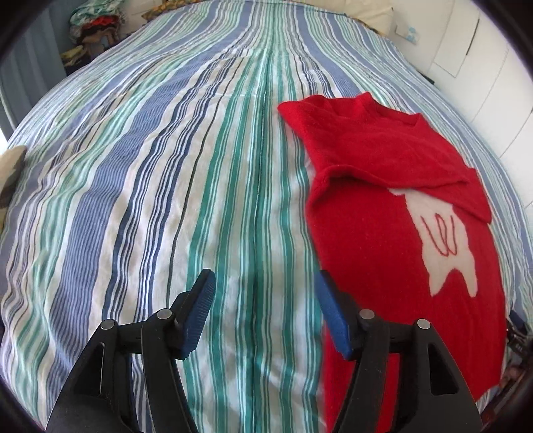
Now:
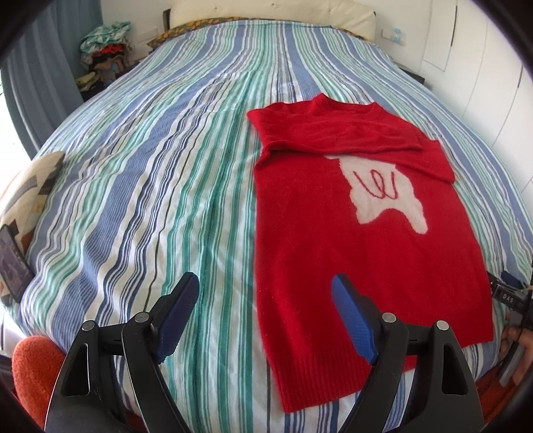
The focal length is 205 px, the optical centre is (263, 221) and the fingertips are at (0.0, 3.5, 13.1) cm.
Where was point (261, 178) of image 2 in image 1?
[322, 230]
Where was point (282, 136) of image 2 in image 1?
[341, 154]
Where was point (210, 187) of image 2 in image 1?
[240, 242]
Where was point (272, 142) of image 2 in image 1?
[335, 165]
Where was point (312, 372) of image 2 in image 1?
out of view
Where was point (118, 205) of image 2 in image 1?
[85, 253]
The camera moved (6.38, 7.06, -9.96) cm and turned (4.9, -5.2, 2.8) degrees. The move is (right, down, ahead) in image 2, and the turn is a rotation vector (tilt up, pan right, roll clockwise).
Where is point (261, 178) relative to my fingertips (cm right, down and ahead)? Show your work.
Same point in image 1: (322, 230)
Lens distortion: small
Without the rotation = (322, 230) rotated by (-4.9, 5.2, -2.8) degrees = (344, 245)
Parallax in x = 344 - 261 = 83 px
Pixels from centre = 344 - 263 = 81 px
Depth = (focal length · move right - pixels from centre · move ahead) / parallax = (205 · 6.38 - 81 · (-9.96)) / 83 = (1307.9 - (-806.76)) / 83 = 2114.66 / 83 = 25.5 cm
Right of the camera ≈ -0.3 cm
Down from the camera ≈ -5.5 cm
From the fingertips = (right, down, depth) - fingertips = (-0.3, -5.5, 25.5) - (0.0, 3.5, 13.1) = (-0.3, -9.0, 12.4) cm
Would the fingertips close on that exact spot? no
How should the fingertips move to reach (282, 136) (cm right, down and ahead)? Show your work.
Same point in image 1: (341, 154)
Lens distortion: small
Without the rotation = (341, 154) rotated by (-4.9, 5.2, -2.8) degrees = (358, 167)
Parallax in x = 358 - 282 = 76 px
Pixels from centre = 358 - 263 = 95 px
Depth = (focal length · move right - pixels from centre · move ahead) / parallax = (205 · 6.38 - 95 · (-9.96)) / 76 = (1307.9 - (-946.2)) / 76 = 2254.1 / 76 = 29.7 cm
Right of the camera ≈ 3.0 cm
Down from the camera ≈ -13.2 cm
From the fingertips = (right, down, depth) - fingertips = (3.0, -13.2, 29.7) - (0.0, 3.5, 13.1) = (3.0, -16.7, 16.6) cm
Would the fingertips close on that exact spot? no
